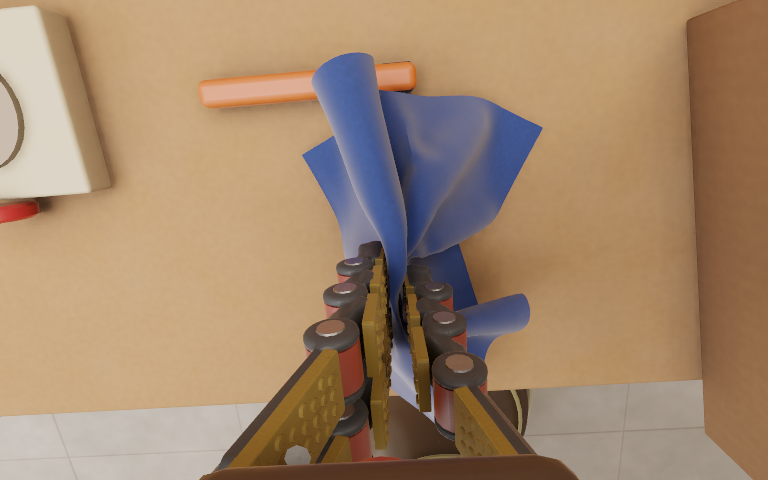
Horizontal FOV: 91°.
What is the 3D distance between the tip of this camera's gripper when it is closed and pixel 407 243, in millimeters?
25

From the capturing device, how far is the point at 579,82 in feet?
0.756

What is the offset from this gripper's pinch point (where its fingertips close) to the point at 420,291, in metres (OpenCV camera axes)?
(0.009, -0.006, -0.017)

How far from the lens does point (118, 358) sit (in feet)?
0.954

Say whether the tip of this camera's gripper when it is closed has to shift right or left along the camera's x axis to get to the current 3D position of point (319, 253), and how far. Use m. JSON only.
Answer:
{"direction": "left", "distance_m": 0.051}

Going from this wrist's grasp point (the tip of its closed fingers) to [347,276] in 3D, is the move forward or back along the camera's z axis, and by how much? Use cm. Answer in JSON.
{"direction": "back", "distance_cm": 2.2}

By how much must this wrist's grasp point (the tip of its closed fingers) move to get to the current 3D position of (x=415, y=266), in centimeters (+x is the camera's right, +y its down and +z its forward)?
(0.9, -1.4, 0.8)

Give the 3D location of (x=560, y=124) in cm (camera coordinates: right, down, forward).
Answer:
(11.1, -7.2, 23.7)

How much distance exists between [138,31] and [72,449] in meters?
1.576

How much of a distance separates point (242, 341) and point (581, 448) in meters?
1.313

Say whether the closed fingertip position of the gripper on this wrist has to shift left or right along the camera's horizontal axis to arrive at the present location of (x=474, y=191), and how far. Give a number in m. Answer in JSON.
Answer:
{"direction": "right", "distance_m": 0.050}

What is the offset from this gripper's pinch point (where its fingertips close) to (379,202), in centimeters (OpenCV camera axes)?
(-0.8, -4.1, -1.8)

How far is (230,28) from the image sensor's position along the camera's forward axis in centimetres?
22.7

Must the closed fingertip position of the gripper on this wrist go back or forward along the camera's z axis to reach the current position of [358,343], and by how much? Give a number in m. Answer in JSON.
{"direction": "back", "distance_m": 0.067}

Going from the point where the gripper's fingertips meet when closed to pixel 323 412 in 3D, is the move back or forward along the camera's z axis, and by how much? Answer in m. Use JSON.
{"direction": "back", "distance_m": 0.081}

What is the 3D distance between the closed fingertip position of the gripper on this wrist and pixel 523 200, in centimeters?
13.2

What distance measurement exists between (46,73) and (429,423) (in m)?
0.778

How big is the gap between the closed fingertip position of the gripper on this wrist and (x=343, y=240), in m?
0.096

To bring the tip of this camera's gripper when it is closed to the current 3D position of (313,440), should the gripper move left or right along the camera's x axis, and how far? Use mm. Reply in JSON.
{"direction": "left", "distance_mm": 21}

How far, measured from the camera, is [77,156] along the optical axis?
22.8 centimetres
